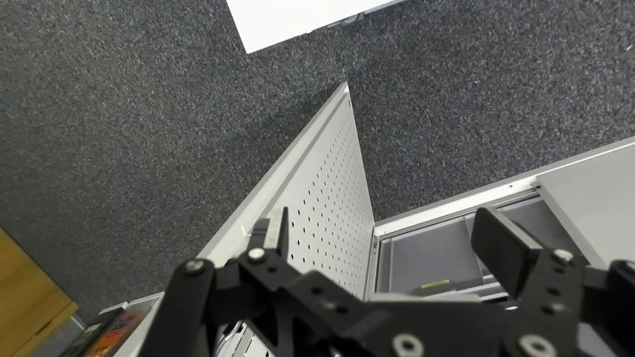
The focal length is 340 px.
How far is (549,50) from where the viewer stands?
3.486 feet

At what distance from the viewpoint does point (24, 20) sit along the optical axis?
4.798 ft

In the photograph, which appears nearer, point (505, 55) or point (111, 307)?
point (505, 55)

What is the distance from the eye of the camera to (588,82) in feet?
3.533

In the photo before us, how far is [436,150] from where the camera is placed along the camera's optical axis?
128.3 cm

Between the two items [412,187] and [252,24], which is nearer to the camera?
[252,24]

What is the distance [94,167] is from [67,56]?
544mm

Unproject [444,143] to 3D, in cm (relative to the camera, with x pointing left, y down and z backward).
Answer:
(-49.2, -12.9, -126.4)

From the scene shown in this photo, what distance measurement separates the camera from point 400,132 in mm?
1286

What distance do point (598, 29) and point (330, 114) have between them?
85.0cm

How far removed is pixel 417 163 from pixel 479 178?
0.234 metres

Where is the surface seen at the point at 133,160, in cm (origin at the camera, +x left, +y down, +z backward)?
(87.3, -8.6, -165.5)

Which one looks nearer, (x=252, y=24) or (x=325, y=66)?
(x=252, y=24)

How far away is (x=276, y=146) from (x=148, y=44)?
65.4 cm

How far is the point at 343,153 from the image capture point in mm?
1020

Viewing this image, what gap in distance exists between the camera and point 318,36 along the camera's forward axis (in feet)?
3.948

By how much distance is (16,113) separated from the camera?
1.704m

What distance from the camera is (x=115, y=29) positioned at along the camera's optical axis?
138.0cm

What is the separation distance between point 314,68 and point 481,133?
64.8cm

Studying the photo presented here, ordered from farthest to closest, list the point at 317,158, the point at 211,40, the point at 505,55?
1. the point at 211,40
2. the point at 505,55
3. the point at 317,158

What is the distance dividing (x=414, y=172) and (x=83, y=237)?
1915 millimetres

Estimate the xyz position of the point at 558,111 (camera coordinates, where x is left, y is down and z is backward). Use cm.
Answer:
(-82.0, -22.1, -113.3)

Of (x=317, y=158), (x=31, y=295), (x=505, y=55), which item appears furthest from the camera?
(x=31, y=295)
